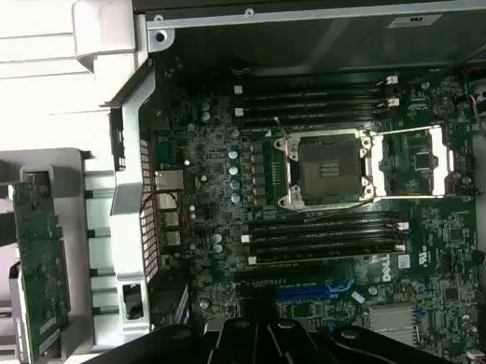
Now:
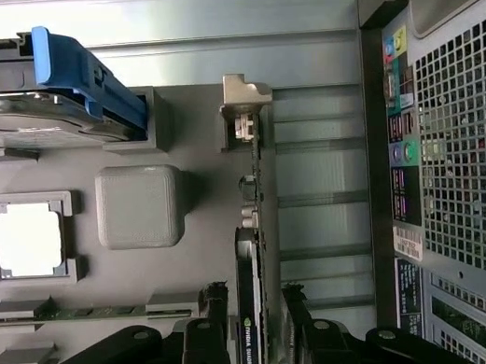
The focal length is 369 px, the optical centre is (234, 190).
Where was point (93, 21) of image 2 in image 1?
out of view
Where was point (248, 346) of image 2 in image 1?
[19, 336]
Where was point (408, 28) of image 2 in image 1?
hidden
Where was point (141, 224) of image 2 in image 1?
out of view
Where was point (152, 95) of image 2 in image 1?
out of view
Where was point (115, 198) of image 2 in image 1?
out of view
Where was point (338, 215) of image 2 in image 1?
hidden
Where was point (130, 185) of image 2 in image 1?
out of view
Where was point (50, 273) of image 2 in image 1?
out of view
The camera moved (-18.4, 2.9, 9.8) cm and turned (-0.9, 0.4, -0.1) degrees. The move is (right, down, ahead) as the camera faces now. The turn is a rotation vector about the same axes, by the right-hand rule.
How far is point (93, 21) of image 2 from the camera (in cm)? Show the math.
Match in image 1: out of view, so can't triangulate
Depth ≈ 26.6 cm
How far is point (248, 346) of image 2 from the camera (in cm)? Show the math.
Match in image 1: (19, 336)
Lens distortion: small
Without the rotation = (19, 336) rotated by (0.9, -0.4, 0.1) degrees = (17, 330)
Parallax in x = 17 - 248 = -231 px
Pixels from centre = 17 - 234 = -217 px
Depth = (focal length · move right - pixels from centre · move ahead) / parallax = (369 · (-18.4) - (-217) · 9.8) / (-231) = (-6789.6 - (-2126.6)) / (-231) = -4663 / (-231) = 20.2 cm
